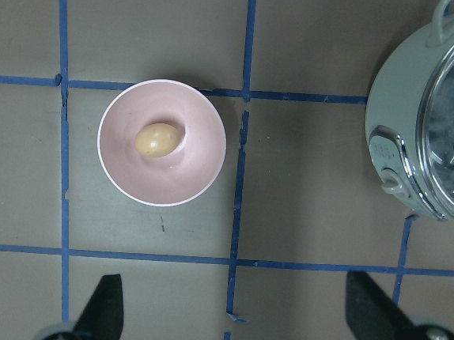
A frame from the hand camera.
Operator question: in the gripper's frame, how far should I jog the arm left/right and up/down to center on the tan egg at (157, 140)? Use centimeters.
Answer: It's 7.1 centimeters to the left and 3.8 centimeters up.
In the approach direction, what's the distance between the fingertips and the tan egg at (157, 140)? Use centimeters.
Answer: That'd be 30.0 centimeters.
